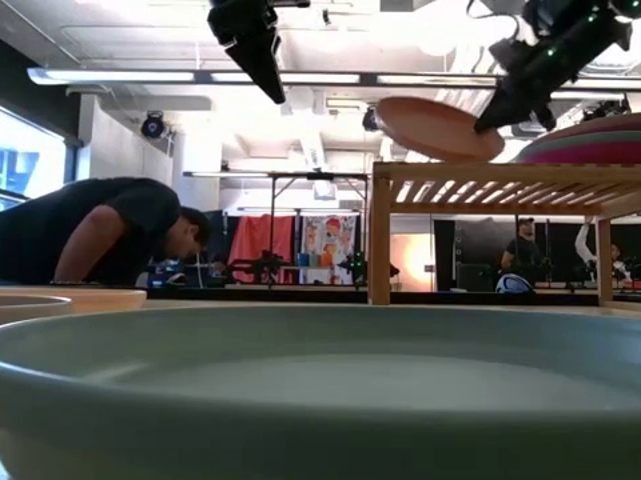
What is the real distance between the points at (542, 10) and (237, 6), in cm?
44.3
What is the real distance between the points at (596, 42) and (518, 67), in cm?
11.7
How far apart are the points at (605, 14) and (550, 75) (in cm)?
9.2
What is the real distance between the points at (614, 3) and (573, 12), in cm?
6.0
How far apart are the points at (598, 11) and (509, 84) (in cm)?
13.4
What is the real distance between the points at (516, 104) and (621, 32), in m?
0.143
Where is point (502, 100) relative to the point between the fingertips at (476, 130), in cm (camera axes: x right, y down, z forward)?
2.9, -3.4, -3.1
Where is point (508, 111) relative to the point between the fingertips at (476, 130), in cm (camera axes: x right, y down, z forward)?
3.2, -1.5, -4.4
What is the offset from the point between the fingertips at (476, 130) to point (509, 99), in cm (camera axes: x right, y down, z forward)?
3.6, -3.4, -3.8
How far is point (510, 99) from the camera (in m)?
0.615
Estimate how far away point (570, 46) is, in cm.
57.0
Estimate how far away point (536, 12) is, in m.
0.621
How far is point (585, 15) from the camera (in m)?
0.566
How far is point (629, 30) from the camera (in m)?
0.548
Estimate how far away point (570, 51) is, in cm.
57.0
